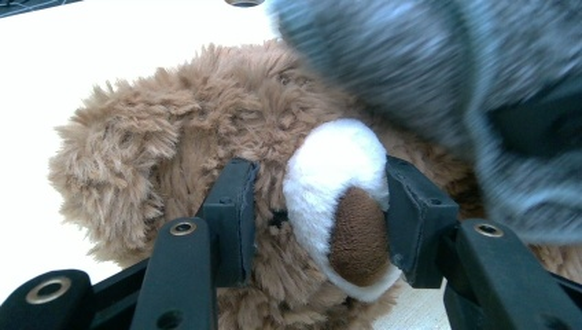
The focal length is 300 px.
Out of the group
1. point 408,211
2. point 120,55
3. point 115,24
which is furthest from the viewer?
point 115,24

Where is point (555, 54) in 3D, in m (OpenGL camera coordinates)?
(0.078, 0.033, -0.087)

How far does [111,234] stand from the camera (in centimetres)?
8.9

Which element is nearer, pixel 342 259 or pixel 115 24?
pixel 342 259

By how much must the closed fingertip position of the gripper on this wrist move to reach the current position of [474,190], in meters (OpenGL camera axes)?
(0.064, -0.003, -0.006)

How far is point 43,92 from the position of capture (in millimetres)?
241

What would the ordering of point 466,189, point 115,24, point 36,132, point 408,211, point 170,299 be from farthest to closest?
point 115,24
point 36,132
point 466,189
point 408,211
point 170,299

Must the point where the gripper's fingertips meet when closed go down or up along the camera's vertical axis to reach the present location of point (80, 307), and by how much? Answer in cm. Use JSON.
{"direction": "down", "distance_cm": 1.7}

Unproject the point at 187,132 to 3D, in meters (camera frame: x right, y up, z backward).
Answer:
(-0.035, 0.011, -0.101)

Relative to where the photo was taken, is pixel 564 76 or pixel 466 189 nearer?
pixel 564 76

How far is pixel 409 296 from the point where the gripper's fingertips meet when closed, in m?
0.095

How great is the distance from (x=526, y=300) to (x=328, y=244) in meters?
0.040

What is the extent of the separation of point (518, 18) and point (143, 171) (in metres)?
0.123

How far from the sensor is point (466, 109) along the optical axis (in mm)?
100

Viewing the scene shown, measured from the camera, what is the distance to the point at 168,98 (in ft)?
0.323

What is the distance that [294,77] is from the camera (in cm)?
9.6

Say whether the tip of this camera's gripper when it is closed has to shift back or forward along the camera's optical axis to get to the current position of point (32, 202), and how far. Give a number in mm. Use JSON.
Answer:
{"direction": "forward", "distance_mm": 69}

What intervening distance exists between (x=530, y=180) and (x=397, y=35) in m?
0.068

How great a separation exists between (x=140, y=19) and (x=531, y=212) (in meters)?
0.367

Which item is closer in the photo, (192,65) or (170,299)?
(170,299)

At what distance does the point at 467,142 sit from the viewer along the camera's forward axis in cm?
10.8

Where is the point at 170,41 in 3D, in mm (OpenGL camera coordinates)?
(-119, 122, -292)

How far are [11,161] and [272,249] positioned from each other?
0.214m

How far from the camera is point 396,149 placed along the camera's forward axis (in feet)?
0.350

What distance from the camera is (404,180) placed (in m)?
0.077

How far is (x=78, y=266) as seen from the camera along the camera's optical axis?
0.528 feet
